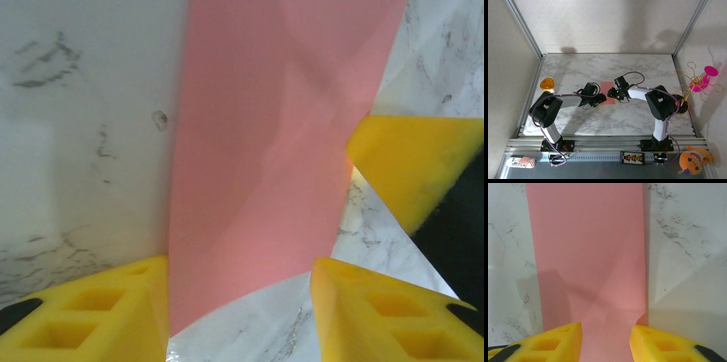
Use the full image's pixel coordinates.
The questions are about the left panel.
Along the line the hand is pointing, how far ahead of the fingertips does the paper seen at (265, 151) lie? 1.0 in.
